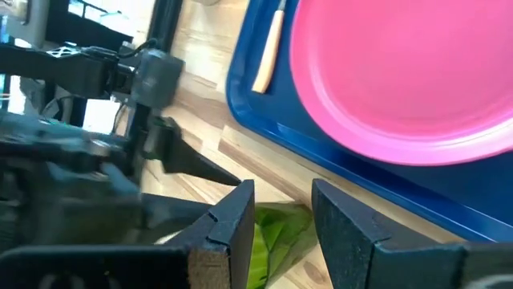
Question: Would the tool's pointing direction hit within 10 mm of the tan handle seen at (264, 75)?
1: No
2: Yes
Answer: 1

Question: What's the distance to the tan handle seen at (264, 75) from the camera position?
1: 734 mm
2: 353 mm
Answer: 2

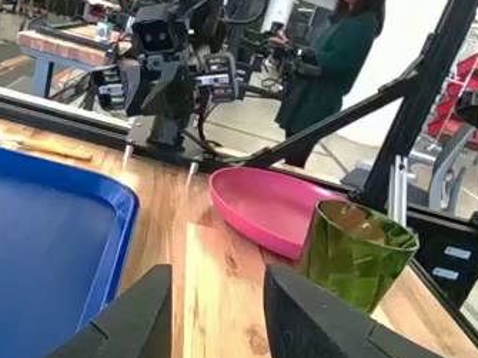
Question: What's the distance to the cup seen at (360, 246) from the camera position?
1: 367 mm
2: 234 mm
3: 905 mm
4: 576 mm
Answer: 1

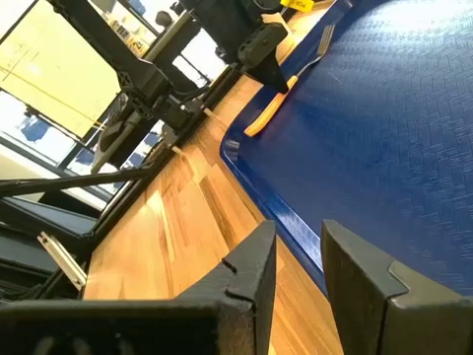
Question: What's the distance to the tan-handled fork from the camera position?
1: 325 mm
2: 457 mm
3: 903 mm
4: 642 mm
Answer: 2

